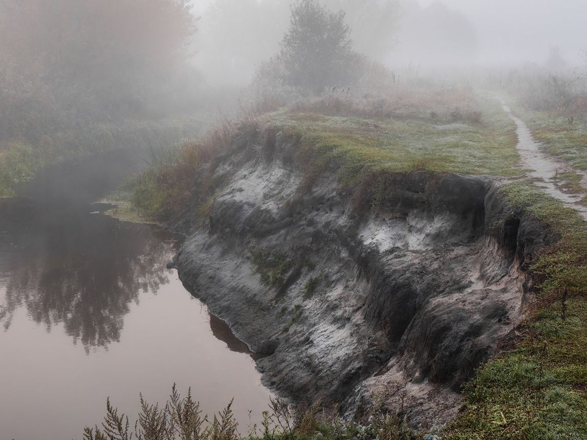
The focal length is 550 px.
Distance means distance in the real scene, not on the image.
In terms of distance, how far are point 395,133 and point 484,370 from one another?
14769 mm

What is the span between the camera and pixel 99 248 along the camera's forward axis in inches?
803

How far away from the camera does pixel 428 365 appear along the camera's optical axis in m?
7.74

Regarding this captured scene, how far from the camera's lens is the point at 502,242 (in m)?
9.97

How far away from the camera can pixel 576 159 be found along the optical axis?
47.8 ft

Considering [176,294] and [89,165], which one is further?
[89,165]

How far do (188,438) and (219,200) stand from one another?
14769 millimetres

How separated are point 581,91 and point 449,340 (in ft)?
92.1

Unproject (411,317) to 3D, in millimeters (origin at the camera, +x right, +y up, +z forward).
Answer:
(2151, -1783, 9922)

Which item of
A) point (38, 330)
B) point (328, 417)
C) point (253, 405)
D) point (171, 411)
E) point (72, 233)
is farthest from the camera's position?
point (72, 233)

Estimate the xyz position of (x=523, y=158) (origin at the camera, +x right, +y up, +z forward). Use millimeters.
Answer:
(6419, 1710, 15076)

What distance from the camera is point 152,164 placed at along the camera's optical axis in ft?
97.6

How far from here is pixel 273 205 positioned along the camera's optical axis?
17309mm

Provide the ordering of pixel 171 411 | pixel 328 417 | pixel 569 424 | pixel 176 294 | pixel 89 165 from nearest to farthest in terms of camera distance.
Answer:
pixel 569 424 < pixel 171 411 < pixel 328 417 < pixel 176 294 < pixel 89 165

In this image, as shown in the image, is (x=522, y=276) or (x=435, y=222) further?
(x=435, y=222)

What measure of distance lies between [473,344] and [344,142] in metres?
11.1

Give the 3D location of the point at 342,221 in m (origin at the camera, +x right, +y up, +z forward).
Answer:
(1.28, -0.04, 14.16)

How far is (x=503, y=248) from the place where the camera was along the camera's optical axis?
9.82 m

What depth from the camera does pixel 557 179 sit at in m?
12.4

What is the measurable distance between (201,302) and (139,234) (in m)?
7.30

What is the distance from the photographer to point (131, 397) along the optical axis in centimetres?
1073

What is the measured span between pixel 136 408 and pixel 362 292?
500 cm

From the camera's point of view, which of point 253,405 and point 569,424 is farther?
point 253,405
